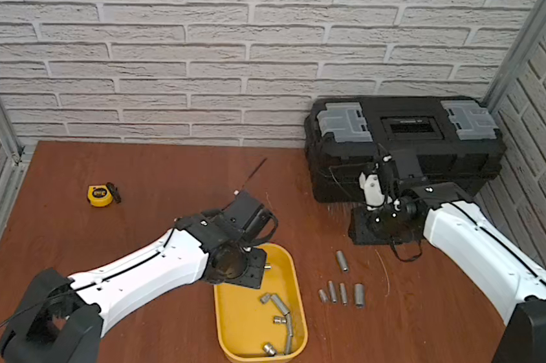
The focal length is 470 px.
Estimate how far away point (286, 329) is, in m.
0.920
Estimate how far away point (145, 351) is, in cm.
89.9
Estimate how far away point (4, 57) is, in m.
1.048
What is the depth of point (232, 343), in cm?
89.4
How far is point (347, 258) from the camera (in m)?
1.025
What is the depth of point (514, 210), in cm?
105.4
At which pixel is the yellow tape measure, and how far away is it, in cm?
(100, 196), 110.3 cm
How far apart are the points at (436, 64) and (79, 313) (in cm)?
97.7
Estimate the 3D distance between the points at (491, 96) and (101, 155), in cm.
96.8
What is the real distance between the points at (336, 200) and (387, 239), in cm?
34.5
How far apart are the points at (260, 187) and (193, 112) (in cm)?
25.5
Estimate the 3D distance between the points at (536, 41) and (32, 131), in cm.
118.8
